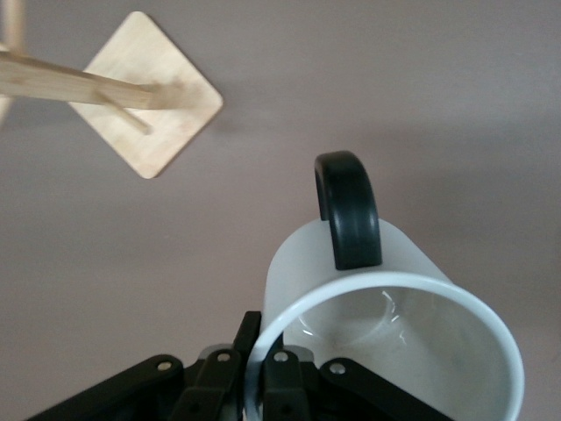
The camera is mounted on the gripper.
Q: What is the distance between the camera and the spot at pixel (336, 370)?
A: 109 millimetres
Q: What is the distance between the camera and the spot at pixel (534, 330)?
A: 511 millimetres
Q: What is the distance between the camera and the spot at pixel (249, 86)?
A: 452 millimetres
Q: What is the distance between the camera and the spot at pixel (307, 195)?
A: 483 millimetres
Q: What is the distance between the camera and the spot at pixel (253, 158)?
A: 475 millimetres
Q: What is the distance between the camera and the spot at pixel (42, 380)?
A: 594 millimetres
